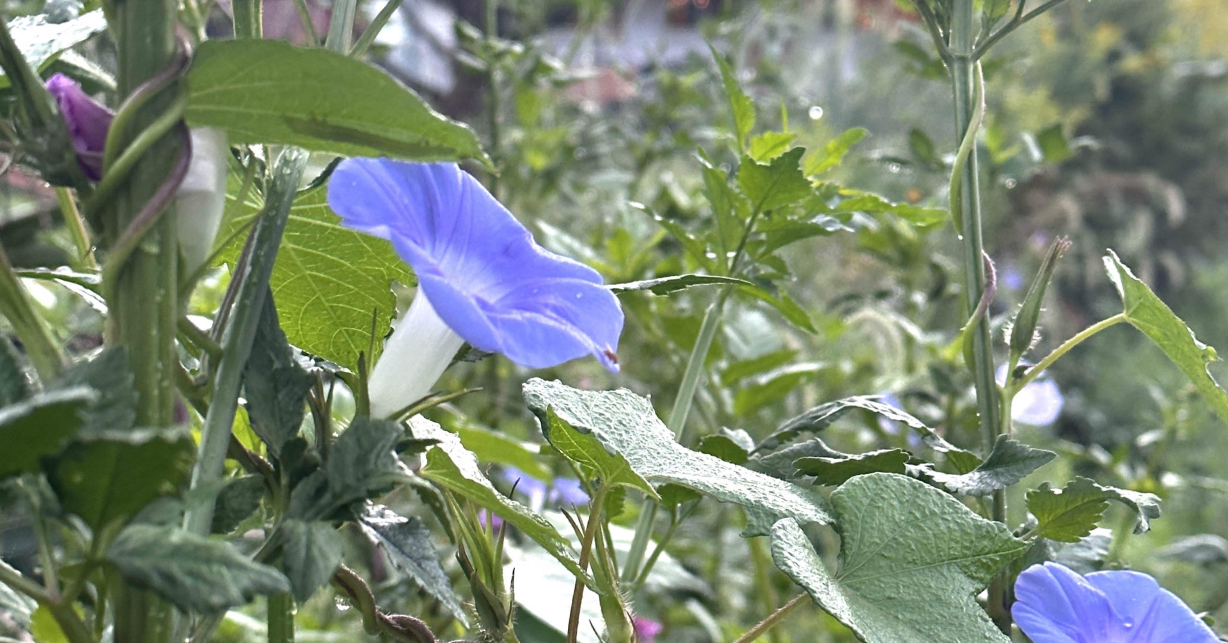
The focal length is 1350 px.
Give me a length estimate for the green bud located at (x=1034, y=302). Measure in mm. Roughly is fine. -> Approx. 31 millimetres
What depth would a depth sensor at the camera report for the blue morning glory flower located at (x=468, y=277) (mm)? Roughly is fine. -> Approx. 296 millimetres
Say which is more distant from the camera: the green bud located at (x=1034, y=302) or the serrated green leaf located at (x=666, y=454). -> The green bud
